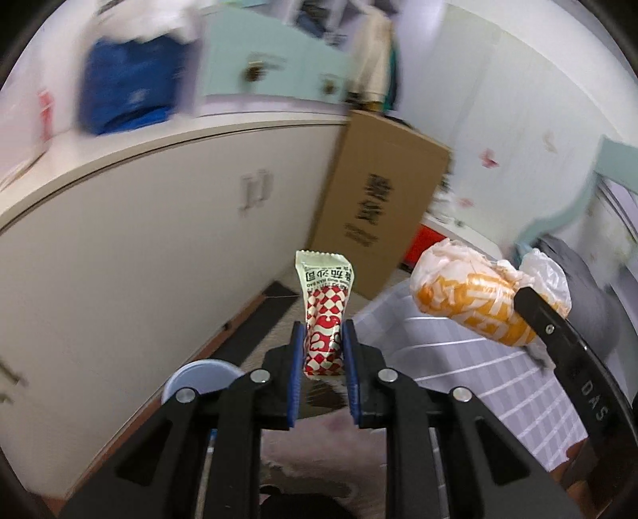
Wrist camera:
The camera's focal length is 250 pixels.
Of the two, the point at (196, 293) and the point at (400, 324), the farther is the point at (196, 293).
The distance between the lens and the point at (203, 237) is 22 inches.
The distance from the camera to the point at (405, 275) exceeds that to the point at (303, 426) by 49 inches.
